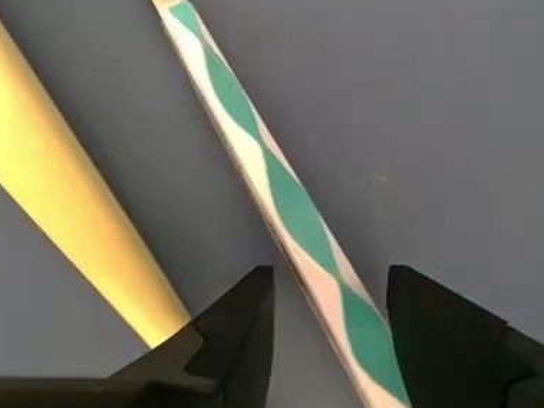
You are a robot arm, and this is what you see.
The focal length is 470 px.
<question>If a tool sweeps the pale yellow utensil at pixel x=25, y=155 rightward in the camera image, does the pale yellow utensil at pixel x=25, y=155 get closer to the green-and-white patterned utensil at pixel x=276, y=206?</question>
<answer>yes</answer>
<question>Gripper's trailing side when heading for the pale yellow utensil at pixel x=25, y=155, camera view: right or left?</question>
<answer>right</answer>
